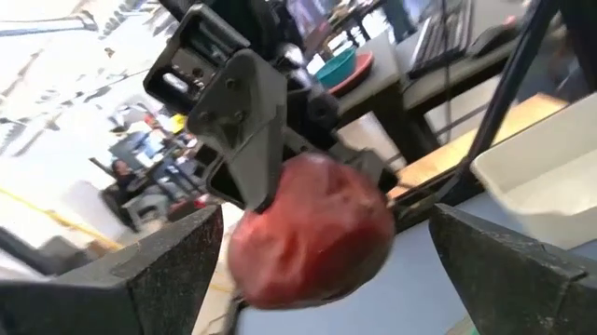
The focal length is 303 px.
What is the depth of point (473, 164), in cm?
43.2
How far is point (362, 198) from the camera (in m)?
0.122
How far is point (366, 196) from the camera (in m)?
0.125
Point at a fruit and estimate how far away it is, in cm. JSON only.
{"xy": [312, 228], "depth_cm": 11.2}
